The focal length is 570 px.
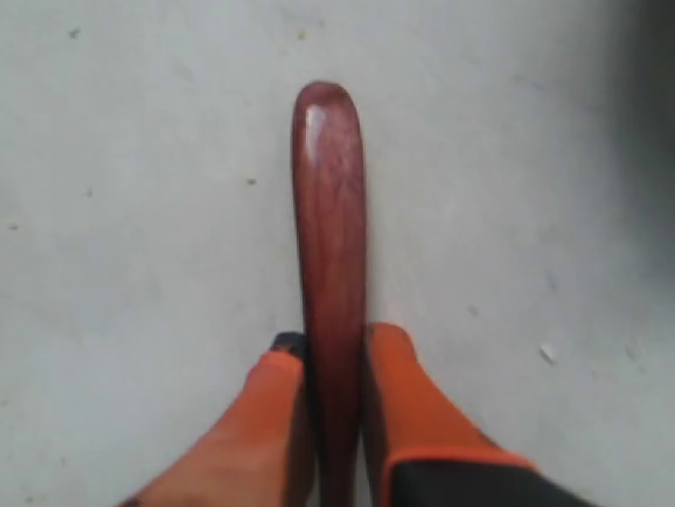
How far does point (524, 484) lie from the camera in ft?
0.224

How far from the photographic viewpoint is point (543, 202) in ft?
0.426

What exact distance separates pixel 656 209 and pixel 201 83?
0.104 m

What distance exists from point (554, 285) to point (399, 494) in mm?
76

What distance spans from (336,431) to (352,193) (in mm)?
48

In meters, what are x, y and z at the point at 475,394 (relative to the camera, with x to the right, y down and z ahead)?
(0.033, 0.033, 0.140)

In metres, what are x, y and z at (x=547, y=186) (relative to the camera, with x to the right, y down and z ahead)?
(0.047, -0.015, 0.129)

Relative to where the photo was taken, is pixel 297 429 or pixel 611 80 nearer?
pixel 297 429

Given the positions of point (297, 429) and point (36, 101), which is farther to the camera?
point (36, 101)

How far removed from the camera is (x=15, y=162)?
0.413ft

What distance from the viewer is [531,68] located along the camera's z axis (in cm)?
12.2

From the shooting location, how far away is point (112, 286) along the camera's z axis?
132 mm

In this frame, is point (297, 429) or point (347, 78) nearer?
point (297, 429)

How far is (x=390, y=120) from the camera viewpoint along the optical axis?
12.6 cm

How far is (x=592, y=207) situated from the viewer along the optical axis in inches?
5.12

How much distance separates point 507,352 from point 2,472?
124mm

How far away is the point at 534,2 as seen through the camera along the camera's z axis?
119mm

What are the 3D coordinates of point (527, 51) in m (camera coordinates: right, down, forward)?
(0.040, -0.043, 0.122)

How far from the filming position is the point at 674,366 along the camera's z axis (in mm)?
138

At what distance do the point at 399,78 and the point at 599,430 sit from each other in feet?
0.313

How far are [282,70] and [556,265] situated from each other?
0.076m
